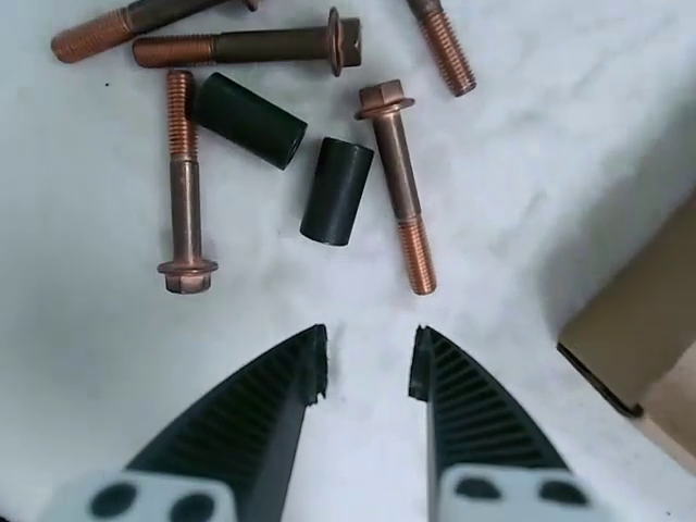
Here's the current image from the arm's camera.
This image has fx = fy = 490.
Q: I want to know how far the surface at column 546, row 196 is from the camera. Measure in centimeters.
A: 18.6 centimeters
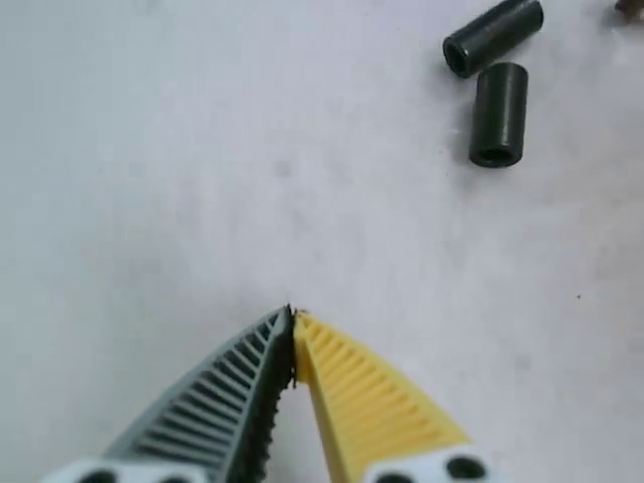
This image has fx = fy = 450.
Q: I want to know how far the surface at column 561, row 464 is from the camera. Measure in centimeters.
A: 13.4 centimeters
